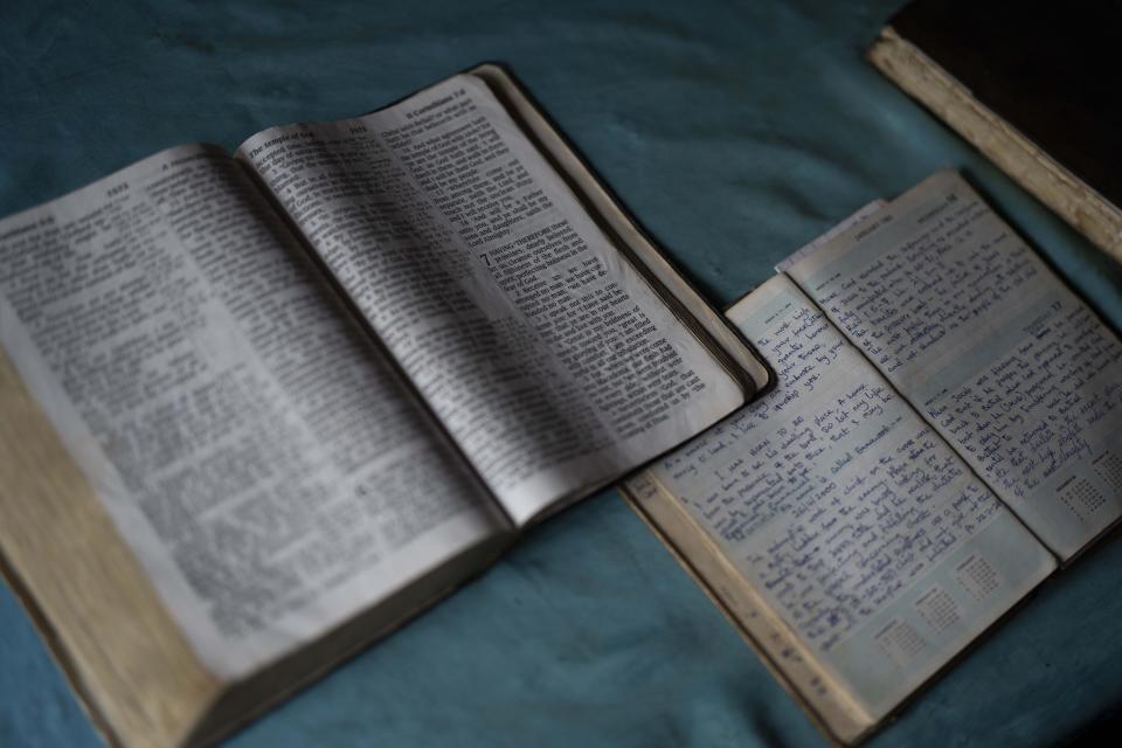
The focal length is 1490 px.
Please report the distance between the lens and the aged yellowed page at (849,513).
[A] 26.7 cm [B] 12.7 cm [C] 116.9 cm [D] 55.8 cm
Answer: D
camera to the bible page at (497,292) distance pls
[A] 8.5 cm [B] 16.0 cm [C] 30.1 cm [D] 56.6 cm
Answer: D
What's the depth to the spot at (111,367)?
[A] 51.2 cm [B] 108.4 cm
Answer: A
How far is the spot at (665,142) from where the picture was taken?
[A] 35.3 cm [B] 63.9 cm [C] 209.0 cm [D] 115.6 cm
Answer: B
How far is the spot at (809,463) from where the picture was taken?
[A] 56.5 cm [B] 26.2 cm [C] 38.5 cm [D] 17.8 cm
Answer: A
